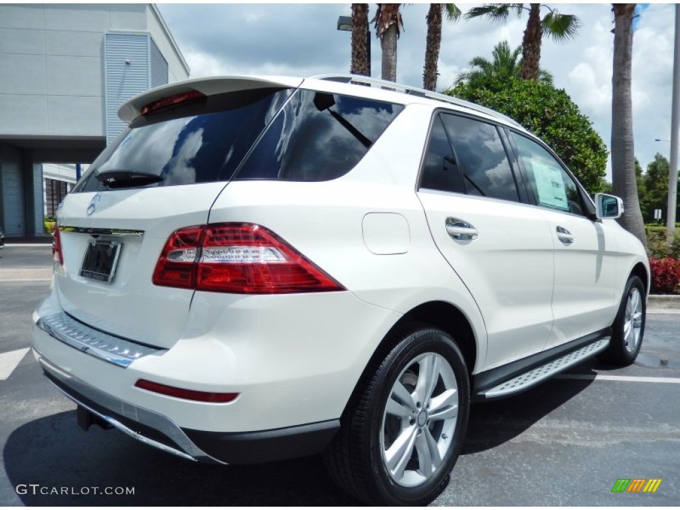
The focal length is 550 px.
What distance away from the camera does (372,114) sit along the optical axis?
2447mm

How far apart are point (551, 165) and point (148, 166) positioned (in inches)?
108

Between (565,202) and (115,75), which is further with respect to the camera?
(115,75)

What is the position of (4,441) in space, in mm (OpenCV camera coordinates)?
(-1875, 1044, 3045)

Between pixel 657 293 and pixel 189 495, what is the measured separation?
329 inches

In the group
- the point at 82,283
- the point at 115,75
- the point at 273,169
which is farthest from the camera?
the point at 115,75

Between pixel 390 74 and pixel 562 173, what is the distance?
8487 millimetres

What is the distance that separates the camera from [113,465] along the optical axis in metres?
2.75

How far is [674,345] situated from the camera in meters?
5.54

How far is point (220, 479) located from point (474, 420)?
65.1 inches

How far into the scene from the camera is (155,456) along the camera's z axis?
2.86m

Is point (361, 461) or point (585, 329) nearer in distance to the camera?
point (361, 461)

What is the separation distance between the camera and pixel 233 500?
95.8 inches

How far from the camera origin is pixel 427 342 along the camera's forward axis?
229 centimetres

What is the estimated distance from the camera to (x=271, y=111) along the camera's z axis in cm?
213

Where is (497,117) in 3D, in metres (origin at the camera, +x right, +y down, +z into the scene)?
(0.96, -0.84, 3.32)

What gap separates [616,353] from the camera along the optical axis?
4.55 metres

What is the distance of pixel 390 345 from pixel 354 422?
1.09 ft

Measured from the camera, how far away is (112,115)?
21.9 metres

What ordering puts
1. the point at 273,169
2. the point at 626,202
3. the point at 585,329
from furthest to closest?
the point at 626,202
the point at 585,329
the point at 273,169

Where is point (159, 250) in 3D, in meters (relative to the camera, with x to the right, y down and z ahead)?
(-0.67, -0.02, 2.02)

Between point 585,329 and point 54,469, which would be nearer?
point 54,469

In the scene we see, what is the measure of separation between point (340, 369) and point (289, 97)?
42.6 inches
